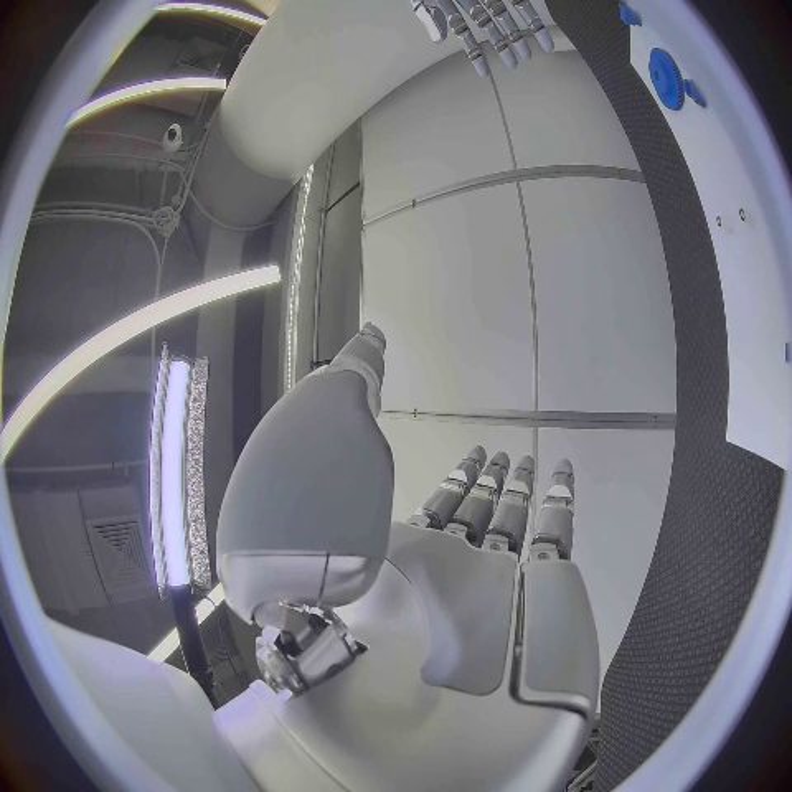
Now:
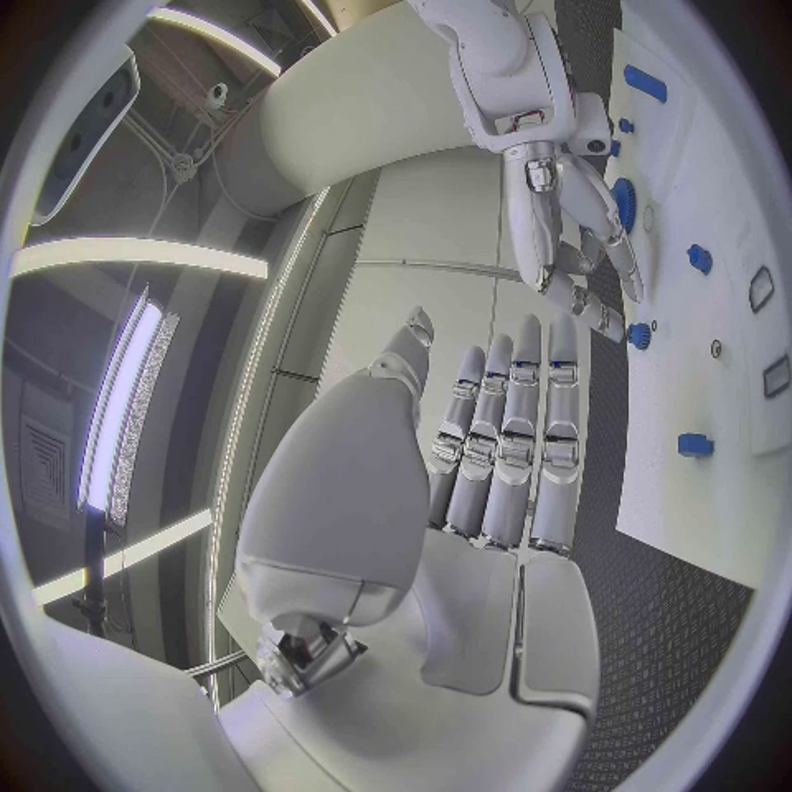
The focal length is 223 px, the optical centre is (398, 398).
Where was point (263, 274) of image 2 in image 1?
[276, 278]
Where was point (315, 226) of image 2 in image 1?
[312, 209]
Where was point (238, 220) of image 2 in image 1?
[236, 239]
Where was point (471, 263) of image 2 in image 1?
[486, 176]
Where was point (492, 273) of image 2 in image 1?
[511, 178]
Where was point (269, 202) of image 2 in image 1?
[259, 207]
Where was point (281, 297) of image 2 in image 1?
[300, 292]
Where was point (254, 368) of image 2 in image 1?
[294, 370]
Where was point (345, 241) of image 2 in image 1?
[346, 208]
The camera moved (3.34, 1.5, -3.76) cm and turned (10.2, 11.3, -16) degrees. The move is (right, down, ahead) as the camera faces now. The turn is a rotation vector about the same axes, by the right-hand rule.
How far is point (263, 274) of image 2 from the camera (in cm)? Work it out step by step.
Same point in image 1: (276, 278)
Lens distortion: too large to triangulate
Depth ≈ 96.5 cm
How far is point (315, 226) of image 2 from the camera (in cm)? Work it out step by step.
Same point in image 1: (312, 209)
Lens distortion: too large to triangulate
Depth ≈ 128.7 cm
